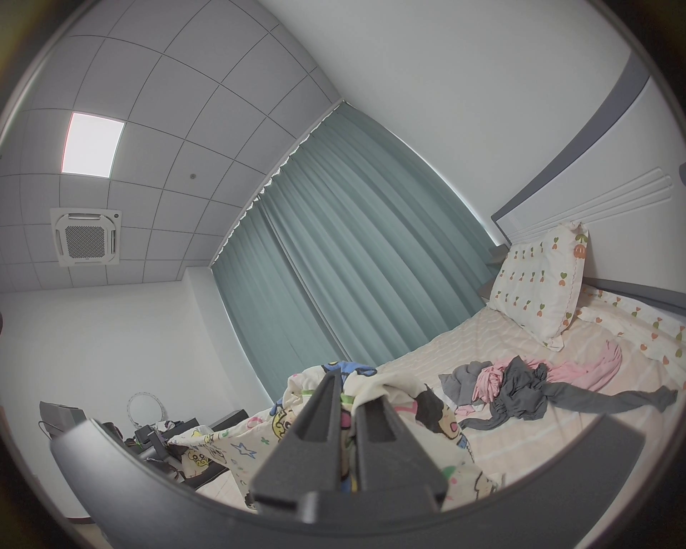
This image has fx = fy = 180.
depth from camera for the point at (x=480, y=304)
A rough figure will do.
131 centimetres
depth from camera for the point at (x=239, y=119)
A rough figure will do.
133 centimetres
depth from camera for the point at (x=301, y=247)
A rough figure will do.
201 centimetres
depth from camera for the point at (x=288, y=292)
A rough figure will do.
211 centimetres
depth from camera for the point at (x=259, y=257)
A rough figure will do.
233 centimetres
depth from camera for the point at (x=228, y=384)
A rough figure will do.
213 centimetres
